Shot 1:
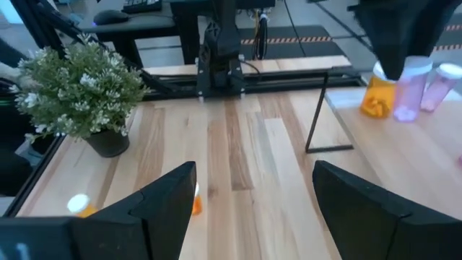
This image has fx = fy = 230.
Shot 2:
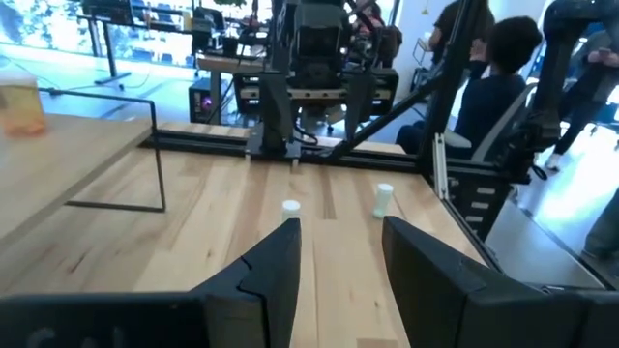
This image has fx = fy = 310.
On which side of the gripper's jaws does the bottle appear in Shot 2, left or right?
left
